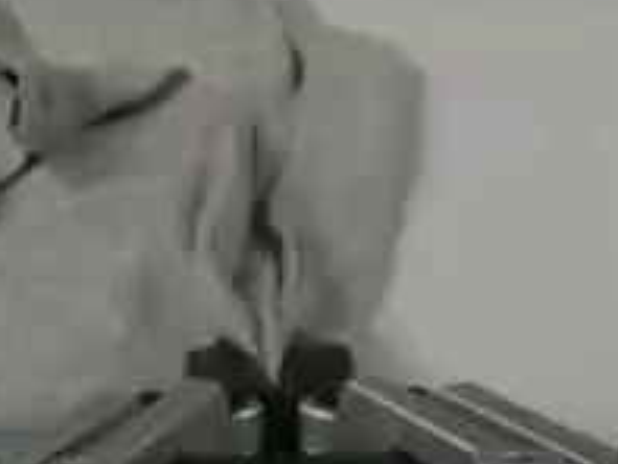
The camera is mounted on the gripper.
What depth would a depth sensor at the camera report for the surface at x=406, y=337? Answer in centimeters.
Answer:
24.8 cm
Where along the depth axis is the surface at x=440, y=26, counting from the camera? Answer in centimeters.
Answer:
40.8 cm
Given the surface at x=393, y=108 and the surface at x=378, y=211, return the one closer to the camera.
Answer:
the surface at x=378, y=211
How far is the surface at x=519, y=315 located from the surface at x=393, y=108? Answer in centimeters.
Answer:
10.7 cm
Determine whether the surface at x=519, y=315 is positioned farther from the camera than the surface at x=111, y=20. (yes/no)
Answer:
no
